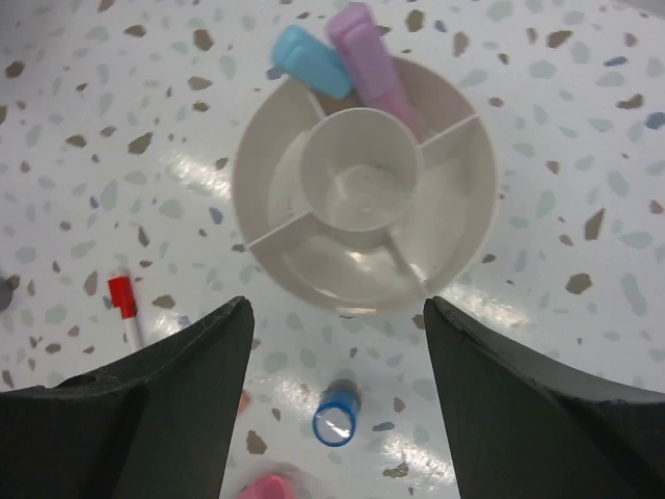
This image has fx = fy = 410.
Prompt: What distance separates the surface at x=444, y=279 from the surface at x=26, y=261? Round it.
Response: Roughly 35 cm in a straight line.

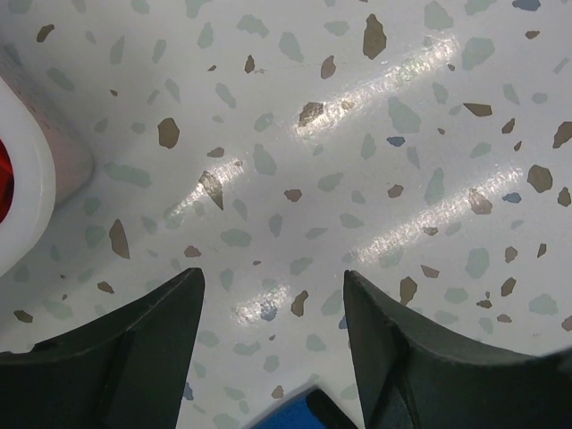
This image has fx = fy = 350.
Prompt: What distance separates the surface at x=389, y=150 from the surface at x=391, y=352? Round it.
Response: Roughly 16 cm in a straight line.

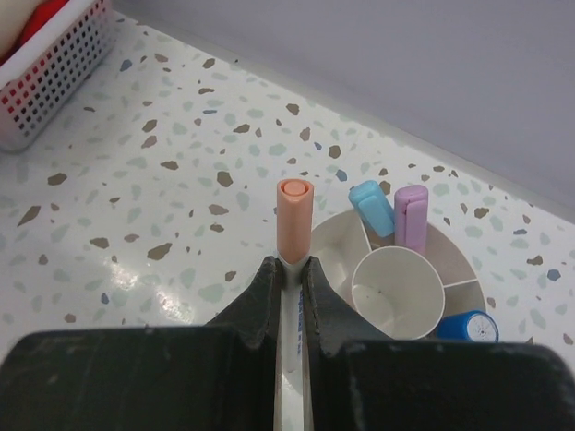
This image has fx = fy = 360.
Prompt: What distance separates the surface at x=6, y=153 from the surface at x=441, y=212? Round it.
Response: Roughly 48 cm in a straight line.

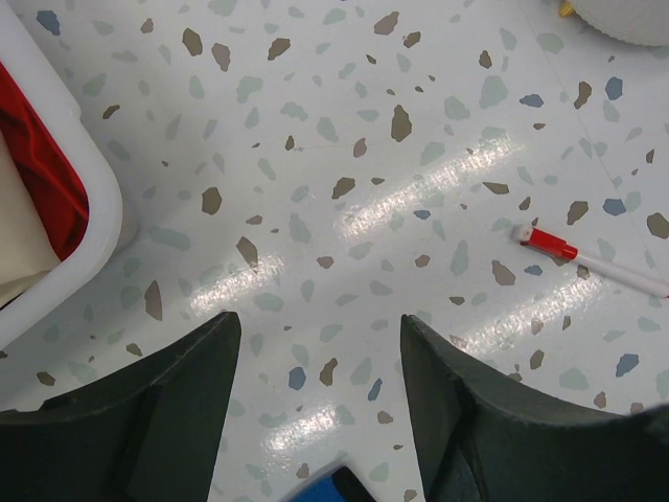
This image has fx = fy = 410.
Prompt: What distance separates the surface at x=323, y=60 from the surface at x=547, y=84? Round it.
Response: Roughly 16 cm in a straight line.

